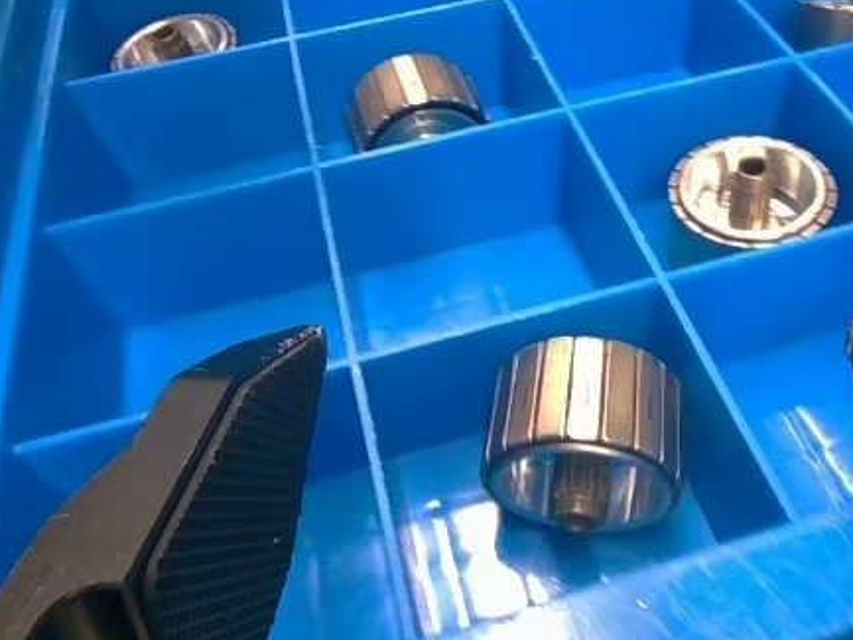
What gripper opening do I need for the ribbed roller at (582,430)?
Answer: Close to 33mm.
How far away does the ribbed roller at (582,430) sit from the point where this was shot?
Answer: It's about 124mm away.
